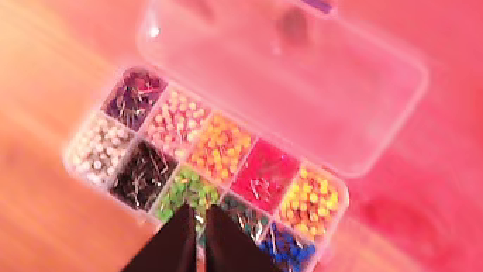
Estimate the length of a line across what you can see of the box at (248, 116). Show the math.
True size ≈ 12.3 cm
Edge pixels: (142, 62), (361, 174)
Size in the image = √((361 - 142)² + (174 - 62)²) = 246 px
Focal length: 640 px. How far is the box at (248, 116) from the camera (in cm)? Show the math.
Depth = focal length × true size / size in the image = 640 × 12.3 / 246 = 32.0 cm
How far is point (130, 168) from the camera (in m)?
0.307
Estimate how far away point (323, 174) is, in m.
0.301
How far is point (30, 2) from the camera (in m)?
0.341
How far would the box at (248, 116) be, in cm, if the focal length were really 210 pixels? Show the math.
Depth = focal length × true size / size in the image = 210 × 12.3 / 246 = 10.5 cm
